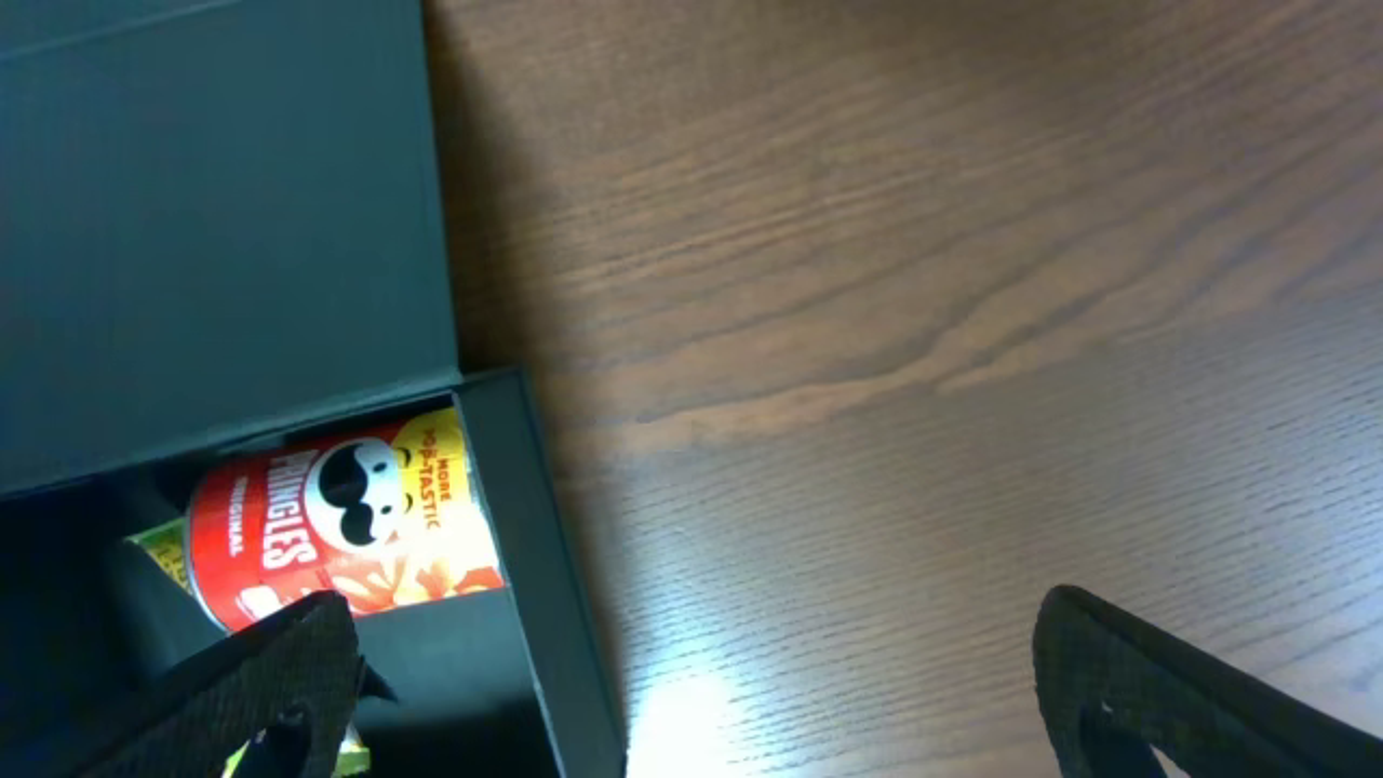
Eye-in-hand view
**longest dimension the can
A rough figure will do. Spell it out.**
Ninety-eight millimetres

**Is the width of the can above 100 millimetres?**
No

**How far does the can lie from the point of view of this shot? A rough figure will do. Spell it out.**
Two hundred twenty-six millimetres

